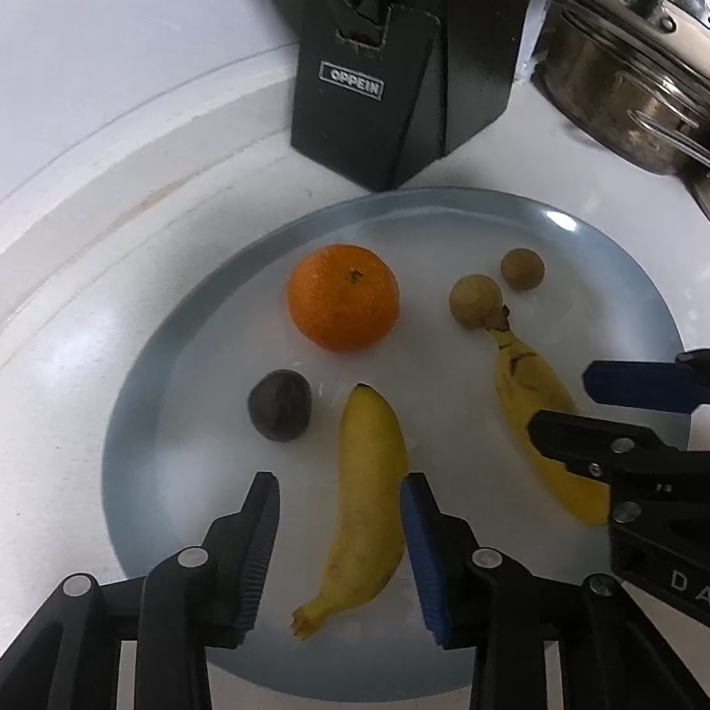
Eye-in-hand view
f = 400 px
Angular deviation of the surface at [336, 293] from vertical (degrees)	64
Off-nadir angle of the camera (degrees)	24
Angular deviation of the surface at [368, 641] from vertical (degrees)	70
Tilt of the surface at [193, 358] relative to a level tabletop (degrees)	32
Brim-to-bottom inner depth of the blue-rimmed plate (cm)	2.0
